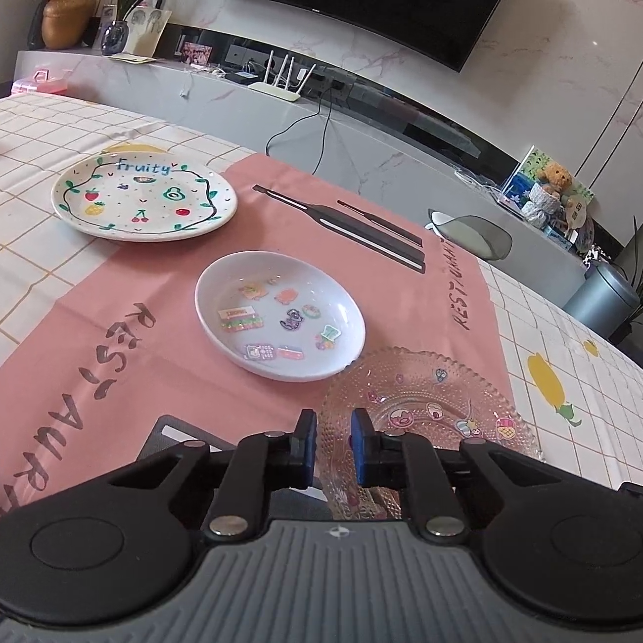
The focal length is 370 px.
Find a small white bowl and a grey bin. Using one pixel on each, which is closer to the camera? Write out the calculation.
Small white bowl: at (271, 311), depth ≈ 20.8 cm
Grey bin: at (604, 300), depth ≈ 115.4 cm
Compare the depths: 20.8 < 115.4
Answer: small white bowl
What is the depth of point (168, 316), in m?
0.177
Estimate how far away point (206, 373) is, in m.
0.165
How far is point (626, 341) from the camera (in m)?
1.711
